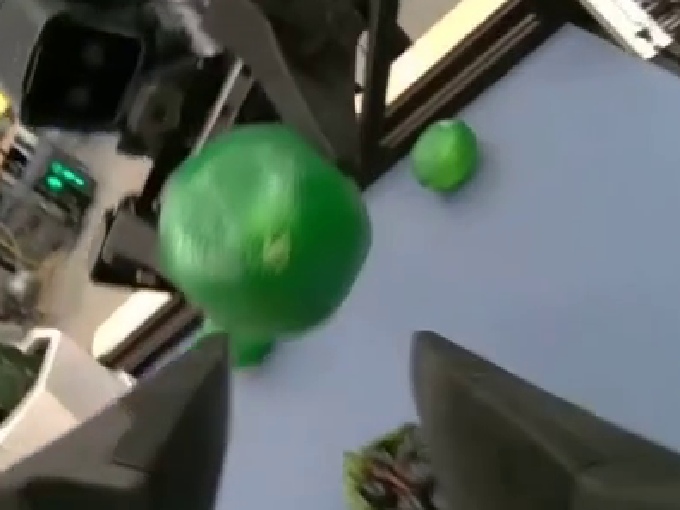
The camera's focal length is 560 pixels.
**Question:** How far would I have to move to get from the spot at pixel x=36, y=299 to the spot at pixel x=83, y=239 in a straight line (m)? Return JSON.
**Answer:** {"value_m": 0.595}

**Question:** how far away is the spot at pixel x=522, y=97 from the camera in this shot
Use m. Return JSON.
**Answer:** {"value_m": 0.520}

**Question:** Find the distance between the spot at pixel x=418, y=93 and the camera. Use m. Return JSON.
**Answer:** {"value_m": 0.593}

**Question:** the spot at pixel x=637, y=170 or the spot at pixel x=7, y=320 nearer to camera
Return JSON.
**Answer:** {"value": "spot at pixel x=637, y=170"}

**Question:** the depth at the spot at pixel x=239, y=151 (m)? Return JSON.
**Answer:** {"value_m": 0.152}

**Question:** How much distance separates the camera from the spot at pixel x=36, y=299 (m)? Return JSON.
**Answer:** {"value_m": 4.106}

**Question:** Estimate how far from the lens the spot at pixel x=83, y=239 is. Use m. Return JSON.
**Answer:** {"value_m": 4.214}

